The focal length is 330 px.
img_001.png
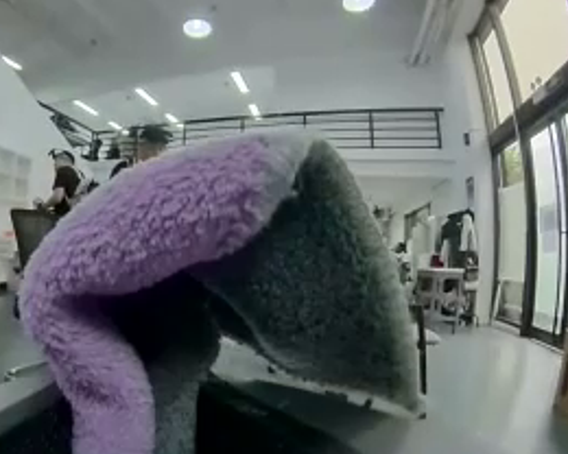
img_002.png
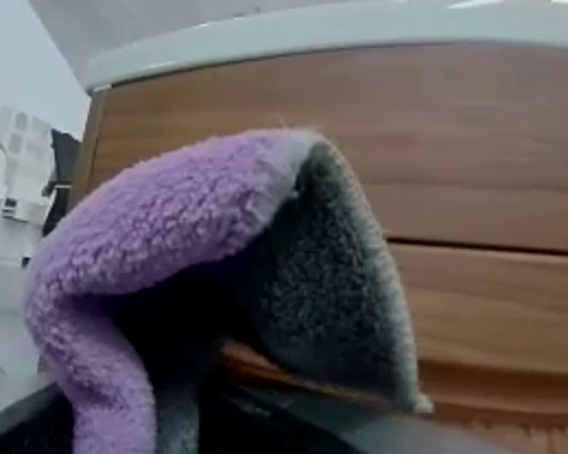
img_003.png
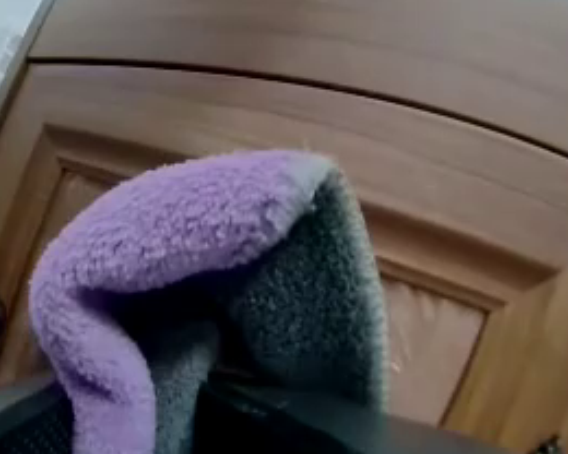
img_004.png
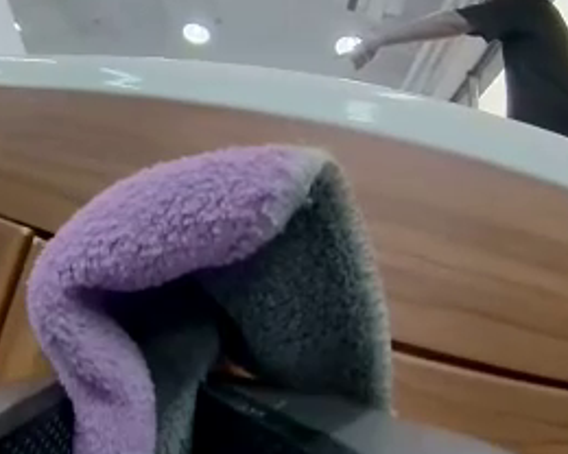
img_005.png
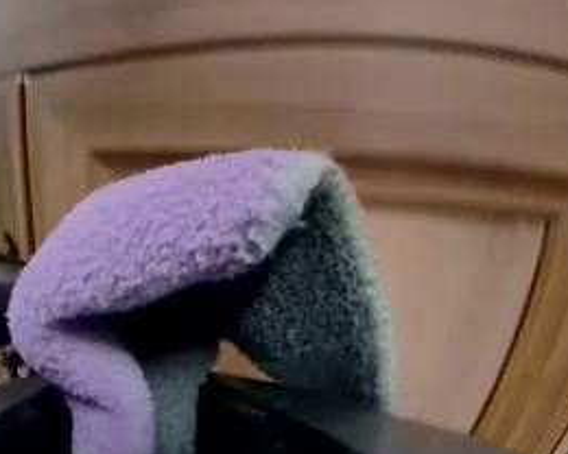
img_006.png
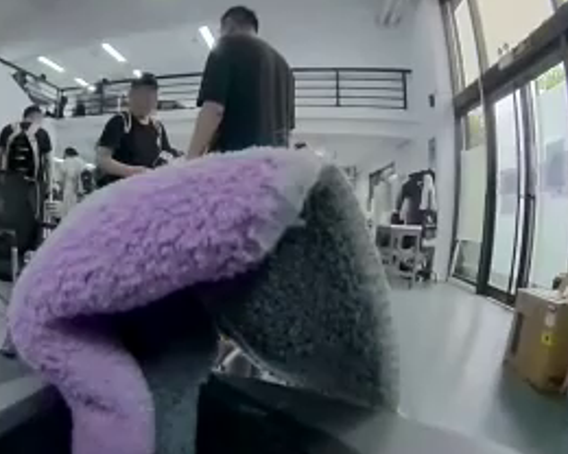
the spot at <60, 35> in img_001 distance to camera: 3.9 metres
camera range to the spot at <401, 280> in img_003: 0.1 metres
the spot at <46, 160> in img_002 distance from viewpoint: 3.2 metres
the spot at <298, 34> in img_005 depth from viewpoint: 0.1 metres
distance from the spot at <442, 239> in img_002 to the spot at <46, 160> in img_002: 4.3 metres
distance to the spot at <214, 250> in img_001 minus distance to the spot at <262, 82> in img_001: -5.9 metres
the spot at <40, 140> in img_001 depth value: 3.6 metres
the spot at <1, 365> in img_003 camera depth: 0.1 metres
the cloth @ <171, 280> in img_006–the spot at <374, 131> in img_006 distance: 6.0 metres
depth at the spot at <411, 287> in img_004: 0.1 metres
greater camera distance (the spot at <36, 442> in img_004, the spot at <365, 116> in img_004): the spot at <365, 116> in img_004
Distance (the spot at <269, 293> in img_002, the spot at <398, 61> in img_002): 0.1 metres
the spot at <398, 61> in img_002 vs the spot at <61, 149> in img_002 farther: the spot at <61, 149> in img_002
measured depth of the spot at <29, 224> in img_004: 0.1 metres
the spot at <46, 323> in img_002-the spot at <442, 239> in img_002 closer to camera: the spot at <46, 323> in img_002
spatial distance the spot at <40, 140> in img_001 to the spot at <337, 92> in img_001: 5.0 metres
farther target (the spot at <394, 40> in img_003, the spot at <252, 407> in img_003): the spot at <394, 40> in img_003
